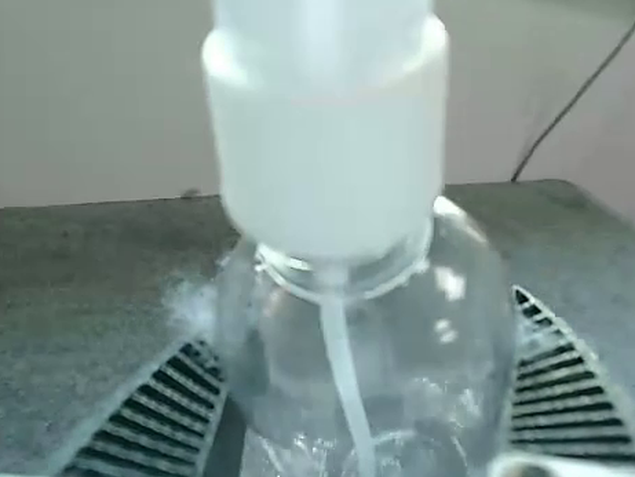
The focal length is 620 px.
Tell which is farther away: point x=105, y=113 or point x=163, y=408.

point x=105, y=113

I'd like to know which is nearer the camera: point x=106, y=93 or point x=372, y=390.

point x=372, y=390

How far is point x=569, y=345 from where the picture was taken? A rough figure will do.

10 centimeters

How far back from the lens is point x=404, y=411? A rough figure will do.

10 centimeters

